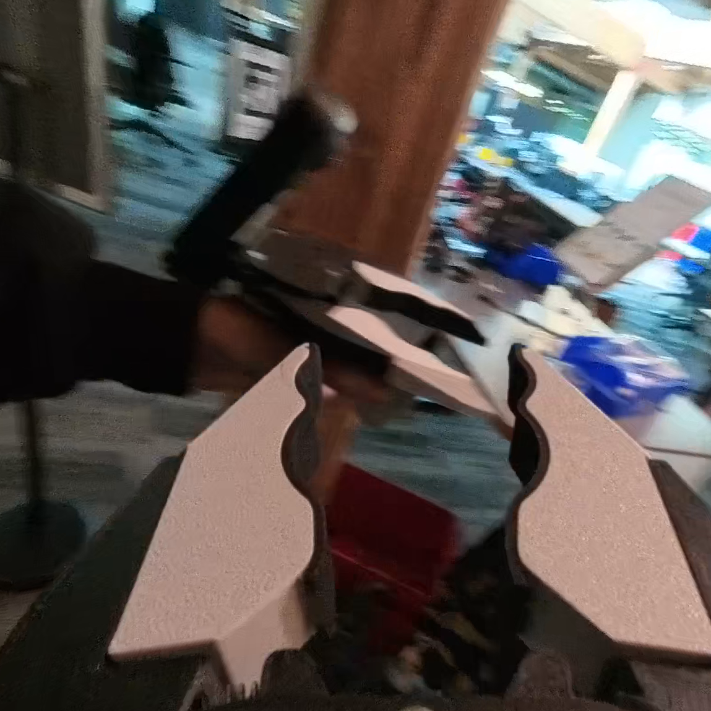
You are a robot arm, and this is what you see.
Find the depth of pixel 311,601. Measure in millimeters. 71
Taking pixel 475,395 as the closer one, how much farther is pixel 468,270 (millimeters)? 1462
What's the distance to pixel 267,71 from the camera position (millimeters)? 1706
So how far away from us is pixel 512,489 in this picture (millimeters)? 1938
